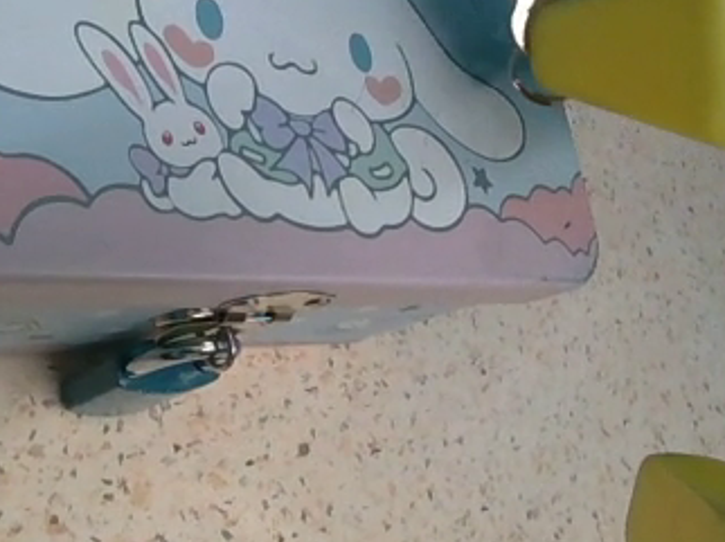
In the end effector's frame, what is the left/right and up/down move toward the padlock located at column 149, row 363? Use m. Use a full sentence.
The alignment correction needed for the padlock located at column 149, row 363 in gripper coordinates is 0.026 metres left and 0.036 metres down.
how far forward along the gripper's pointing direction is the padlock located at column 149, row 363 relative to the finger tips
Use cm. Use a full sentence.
In the pointing direction, the distance still to close between the jaws and the padlock located at column 149, row 363 is 6.6 centimetres.
